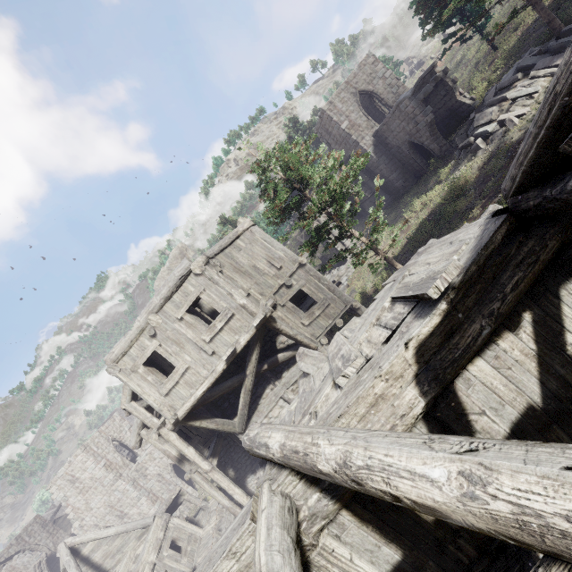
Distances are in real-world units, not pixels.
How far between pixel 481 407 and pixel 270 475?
9.12ft

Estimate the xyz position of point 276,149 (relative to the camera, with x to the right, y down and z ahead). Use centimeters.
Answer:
(-44, -640, 1344)

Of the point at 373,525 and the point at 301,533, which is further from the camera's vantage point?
the point at 373,525

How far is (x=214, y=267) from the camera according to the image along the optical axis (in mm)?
10547

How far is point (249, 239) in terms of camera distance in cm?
1164

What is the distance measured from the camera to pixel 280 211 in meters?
13.7

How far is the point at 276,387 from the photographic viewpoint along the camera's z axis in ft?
38.6

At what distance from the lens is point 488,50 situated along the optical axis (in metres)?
22.8

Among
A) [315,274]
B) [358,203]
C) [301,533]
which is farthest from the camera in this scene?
[358,203]

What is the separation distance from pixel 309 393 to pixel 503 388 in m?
2.77

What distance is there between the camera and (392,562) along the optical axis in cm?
367

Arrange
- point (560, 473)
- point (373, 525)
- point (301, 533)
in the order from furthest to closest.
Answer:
1. point (373, 525)
2. point (301, 533)
3. point (560, 473)

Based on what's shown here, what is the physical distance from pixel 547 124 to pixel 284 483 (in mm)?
4468

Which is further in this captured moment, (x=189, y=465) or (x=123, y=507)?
(x=123, y=507)

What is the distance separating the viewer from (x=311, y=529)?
331 centimetres

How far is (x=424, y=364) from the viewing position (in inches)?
134

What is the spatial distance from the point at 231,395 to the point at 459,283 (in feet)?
34.8

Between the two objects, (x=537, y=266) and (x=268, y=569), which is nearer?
(x=268, y=569)

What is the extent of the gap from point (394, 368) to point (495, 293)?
1.47m

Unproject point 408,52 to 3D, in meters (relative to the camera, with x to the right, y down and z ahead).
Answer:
(32.15, -61.14, 74.81)

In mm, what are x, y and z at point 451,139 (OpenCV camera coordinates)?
(11793, -10394, 20344)

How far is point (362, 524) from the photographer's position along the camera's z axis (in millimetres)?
3545

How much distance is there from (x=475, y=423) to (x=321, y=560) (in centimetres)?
246
